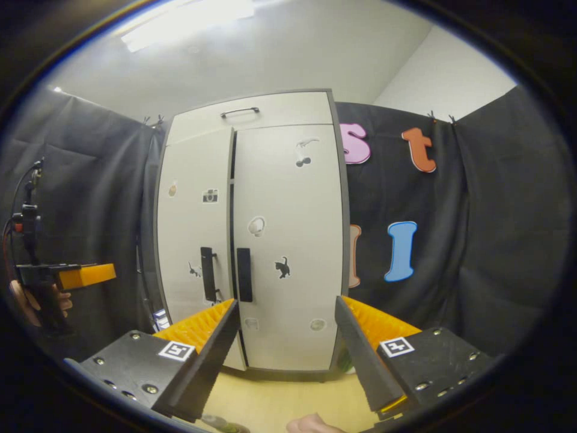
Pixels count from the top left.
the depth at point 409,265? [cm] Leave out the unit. 73.2
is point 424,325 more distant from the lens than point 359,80 No
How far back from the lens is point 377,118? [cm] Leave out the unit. 78.3
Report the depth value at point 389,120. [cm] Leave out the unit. 77.8
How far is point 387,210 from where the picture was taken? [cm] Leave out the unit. 74.9
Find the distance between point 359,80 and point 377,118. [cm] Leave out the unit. 150.6
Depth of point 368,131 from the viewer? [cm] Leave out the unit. 77.6
